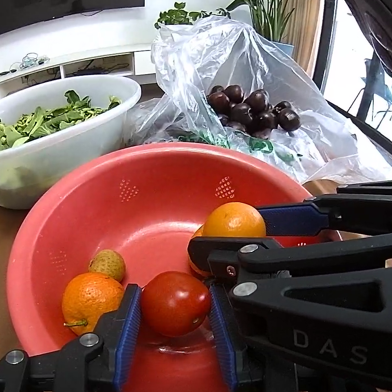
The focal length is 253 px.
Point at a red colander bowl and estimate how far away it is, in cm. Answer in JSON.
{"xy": [141, 187], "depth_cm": 20.2}
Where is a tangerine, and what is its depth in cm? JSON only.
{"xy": [90, 302], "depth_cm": 11.7}
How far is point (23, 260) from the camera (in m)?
0.12
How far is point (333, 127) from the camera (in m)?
0.24
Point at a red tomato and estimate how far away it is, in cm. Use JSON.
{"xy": [175, 303], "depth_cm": 10.6}
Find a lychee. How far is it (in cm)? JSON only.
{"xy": [107, 265], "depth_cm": 16.0}
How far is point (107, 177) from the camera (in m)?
0.18
